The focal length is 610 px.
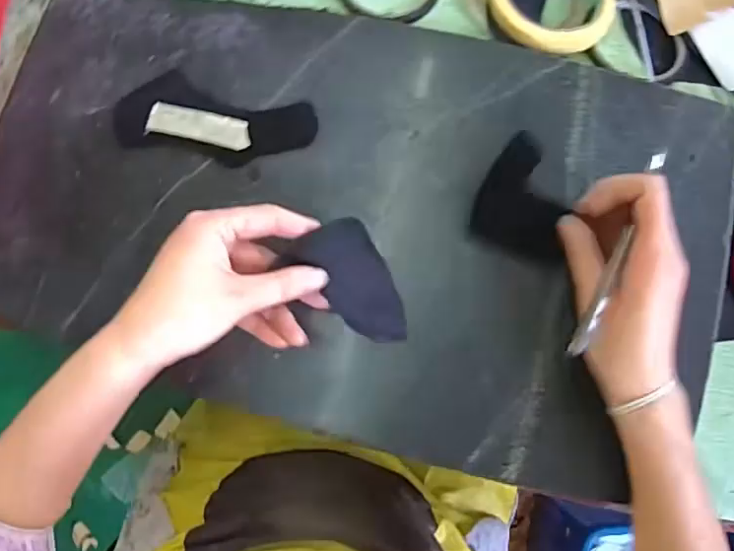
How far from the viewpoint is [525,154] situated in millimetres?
400

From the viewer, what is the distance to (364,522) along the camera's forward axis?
17.89 inches

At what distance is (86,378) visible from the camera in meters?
0.29

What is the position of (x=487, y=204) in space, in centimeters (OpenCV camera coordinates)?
(8.0, -4.6, 39.6)

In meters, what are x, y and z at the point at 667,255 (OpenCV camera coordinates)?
(0.173, -0.009, 0.319)

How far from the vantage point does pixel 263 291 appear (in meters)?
0.33

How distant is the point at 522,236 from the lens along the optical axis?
39.3 cm

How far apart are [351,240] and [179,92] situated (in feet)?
0.60

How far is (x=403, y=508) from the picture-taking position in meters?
0.48

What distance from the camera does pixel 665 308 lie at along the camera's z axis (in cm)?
32.4

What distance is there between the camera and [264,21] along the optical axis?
0.43 meters

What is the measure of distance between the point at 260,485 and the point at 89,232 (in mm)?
245

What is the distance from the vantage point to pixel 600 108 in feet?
1.33

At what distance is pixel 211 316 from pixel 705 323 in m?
0.33

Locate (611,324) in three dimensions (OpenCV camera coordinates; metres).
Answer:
(0.139, 0.029, 0.325)

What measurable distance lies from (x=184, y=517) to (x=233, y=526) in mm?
45
